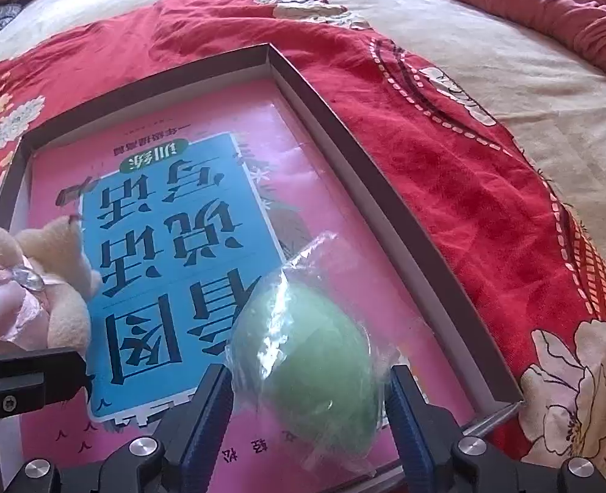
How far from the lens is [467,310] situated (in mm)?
136

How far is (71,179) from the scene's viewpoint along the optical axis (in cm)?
24.2

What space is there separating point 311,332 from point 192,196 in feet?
0.460

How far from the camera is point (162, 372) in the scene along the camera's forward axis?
0.512 feet

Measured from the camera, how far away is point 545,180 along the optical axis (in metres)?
0.204

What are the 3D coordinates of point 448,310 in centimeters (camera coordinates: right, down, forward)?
(6.1, 2.6, 14.9)

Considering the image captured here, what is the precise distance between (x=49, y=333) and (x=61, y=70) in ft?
1.584

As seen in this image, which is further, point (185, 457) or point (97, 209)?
point (97, 209)

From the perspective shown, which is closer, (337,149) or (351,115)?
(337,149)

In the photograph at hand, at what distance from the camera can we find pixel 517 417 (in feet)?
0.425

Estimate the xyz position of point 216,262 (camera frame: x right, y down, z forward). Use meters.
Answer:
(-0.044, 0.008, 0.190)

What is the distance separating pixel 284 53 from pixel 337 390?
314 mm

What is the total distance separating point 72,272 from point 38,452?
97mm

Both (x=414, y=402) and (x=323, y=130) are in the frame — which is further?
(x=323, y=130)

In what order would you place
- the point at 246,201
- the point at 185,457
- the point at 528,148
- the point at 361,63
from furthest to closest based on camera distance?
the point at 361,63, the point at 528,148, the point at 246,201, the point at 185,457

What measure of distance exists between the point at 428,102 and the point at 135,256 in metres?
0.221

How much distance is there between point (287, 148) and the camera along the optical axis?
240mm

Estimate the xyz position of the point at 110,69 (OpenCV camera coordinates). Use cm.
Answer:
(-22.3, -21.0, 36.5)

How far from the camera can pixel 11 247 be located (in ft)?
0.376

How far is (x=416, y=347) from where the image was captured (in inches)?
6.22

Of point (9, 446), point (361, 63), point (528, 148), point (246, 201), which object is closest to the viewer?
point (9, 446)

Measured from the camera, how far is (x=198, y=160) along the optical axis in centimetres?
24.0

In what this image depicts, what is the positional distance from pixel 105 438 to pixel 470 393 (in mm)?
163
